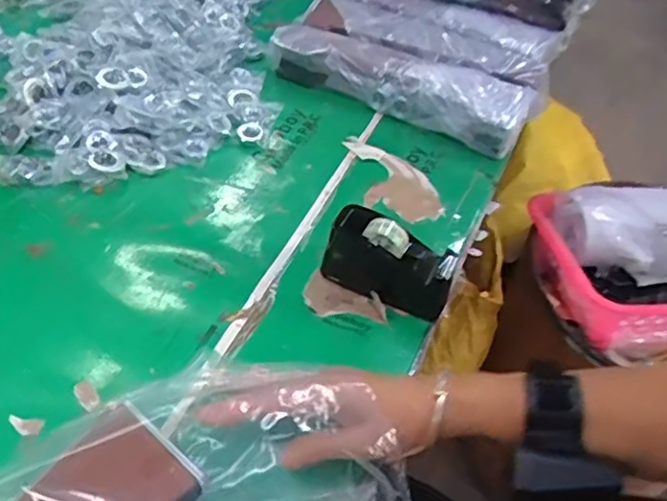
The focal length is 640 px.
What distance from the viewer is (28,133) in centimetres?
66.5

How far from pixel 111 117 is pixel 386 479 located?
0.465 metres

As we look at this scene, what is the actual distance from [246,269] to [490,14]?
1.517 feet

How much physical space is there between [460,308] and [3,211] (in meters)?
0.556

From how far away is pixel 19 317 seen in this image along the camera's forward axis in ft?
1.784

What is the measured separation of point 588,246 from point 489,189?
0.230m

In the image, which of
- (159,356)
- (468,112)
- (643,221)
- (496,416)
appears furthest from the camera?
(643,221)

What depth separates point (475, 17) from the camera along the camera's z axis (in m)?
0.795

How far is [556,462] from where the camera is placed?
410mm

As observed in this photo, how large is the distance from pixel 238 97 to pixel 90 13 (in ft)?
0.743

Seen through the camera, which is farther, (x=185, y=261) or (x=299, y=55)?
(x=299, y=55)

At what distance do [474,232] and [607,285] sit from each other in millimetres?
277

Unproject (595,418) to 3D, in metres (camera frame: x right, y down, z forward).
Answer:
(0.170, 0.108, 0.415)

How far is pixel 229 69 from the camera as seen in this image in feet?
2.467

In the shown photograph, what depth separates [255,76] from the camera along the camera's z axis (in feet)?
2.477

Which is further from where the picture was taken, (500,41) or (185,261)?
(500,41)

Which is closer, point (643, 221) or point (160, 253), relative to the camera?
point (160, 253)

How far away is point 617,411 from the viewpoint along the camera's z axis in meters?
0.413

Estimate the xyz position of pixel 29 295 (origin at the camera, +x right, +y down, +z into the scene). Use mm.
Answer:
(-268, 40, 557)

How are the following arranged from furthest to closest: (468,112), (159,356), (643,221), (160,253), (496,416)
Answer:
1. (643,221)
2. (468,112)
3. (160,253)
4. (159,356)
5. (496,416)

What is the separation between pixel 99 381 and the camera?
50.2cm

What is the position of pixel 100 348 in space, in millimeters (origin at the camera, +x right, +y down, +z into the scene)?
(-195, 81, 528)

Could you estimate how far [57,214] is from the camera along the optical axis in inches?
23.89
